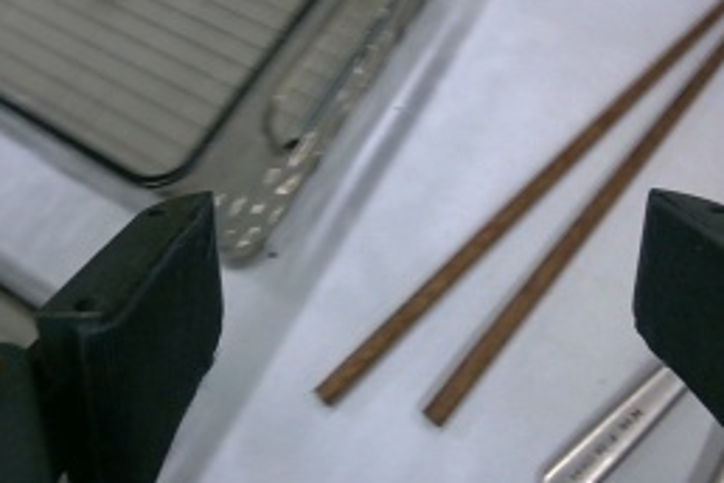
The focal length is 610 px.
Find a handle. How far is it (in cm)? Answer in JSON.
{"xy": [585, 461], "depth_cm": 18.3}
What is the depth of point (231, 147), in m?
0.157
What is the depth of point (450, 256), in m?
0.211
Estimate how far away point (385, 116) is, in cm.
23.5
